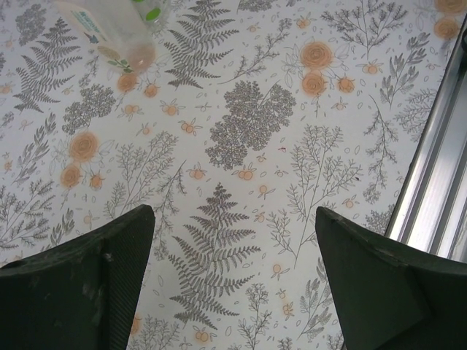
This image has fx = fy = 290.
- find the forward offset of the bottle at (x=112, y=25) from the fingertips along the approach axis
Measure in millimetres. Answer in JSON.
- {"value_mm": 250}
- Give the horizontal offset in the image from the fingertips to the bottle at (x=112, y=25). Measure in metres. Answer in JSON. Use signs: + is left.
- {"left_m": 0.137}
